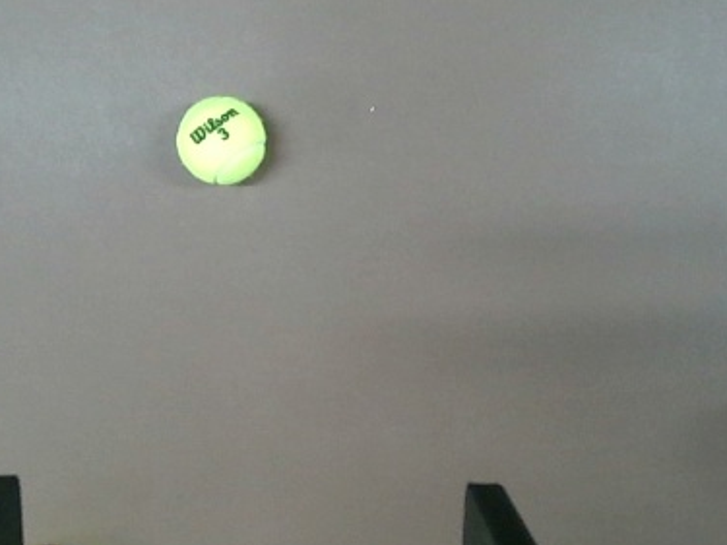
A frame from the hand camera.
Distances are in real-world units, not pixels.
Q: distance between the point at (x=268, y=379) and the point at (x=384, y=224)? Answer in a sentence. Answer: The point at (x=384, y=224) lies at a distance from the point at (x=268, y=379) of about 6.5 inches.
How far is the point at (x=384, y=224) from where the picture was taken? Answer in a sentence. Answer: The point at (x=384, y=224) sits 24.7 inches from the camera.
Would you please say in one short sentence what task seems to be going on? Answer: The gripper seems to be getting ready to pick up a tennis ball.
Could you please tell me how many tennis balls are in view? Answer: One tennis ball
Camera distance of the point at (x=508, y=20)? Answer in a sentence. Answer: The point at (x=508, y=20) sits 23.8 inches from the camera.
camera to the ball at (x=221, y=140) distance pls
Answer in a sentence. Answer: The ball at (x=221, y=140) appears at a camera distance of 21.6 inches.
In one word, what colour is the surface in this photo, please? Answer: Grey
